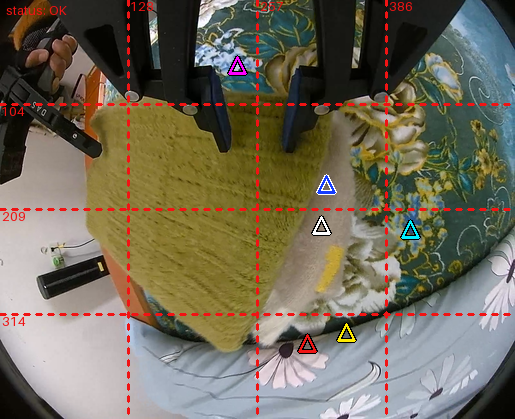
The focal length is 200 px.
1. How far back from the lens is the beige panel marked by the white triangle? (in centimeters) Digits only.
13.3
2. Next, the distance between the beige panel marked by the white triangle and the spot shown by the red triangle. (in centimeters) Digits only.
20.3
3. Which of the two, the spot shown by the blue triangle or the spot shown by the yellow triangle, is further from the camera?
spot shown by the yellow triangle
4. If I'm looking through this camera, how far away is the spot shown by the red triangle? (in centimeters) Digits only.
21.5
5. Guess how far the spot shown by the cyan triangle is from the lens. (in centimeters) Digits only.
18.8
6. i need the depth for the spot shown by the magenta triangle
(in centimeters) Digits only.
23.9
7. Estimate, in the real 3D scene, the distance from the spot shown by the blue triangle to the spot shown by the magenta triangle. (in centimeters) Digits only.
22.5
